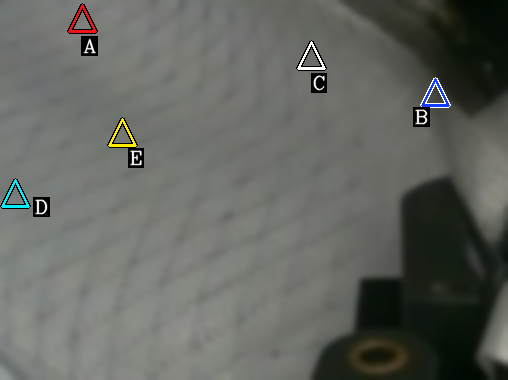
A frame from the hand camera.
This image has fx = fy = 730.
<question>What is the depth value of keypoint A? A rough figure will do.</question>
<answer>I'd say 7 in.</answer>
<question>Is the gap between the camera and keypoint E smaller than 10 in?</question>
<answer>yes</answer>
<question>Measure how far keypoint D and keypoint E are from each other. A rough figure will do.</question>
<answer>Around 1 in, point to point.</answer>
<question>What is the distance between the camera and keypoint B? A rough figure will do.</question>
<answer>Estimated at 6 in.</answer>
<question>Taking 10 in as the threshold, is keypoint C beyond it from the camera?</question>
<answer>no</answer>
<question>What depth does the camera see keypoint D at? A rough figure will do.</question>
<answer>I'd say 6 in.</answer>
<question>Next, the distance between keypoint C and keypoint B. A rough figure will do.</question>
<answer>~1 in</answer>
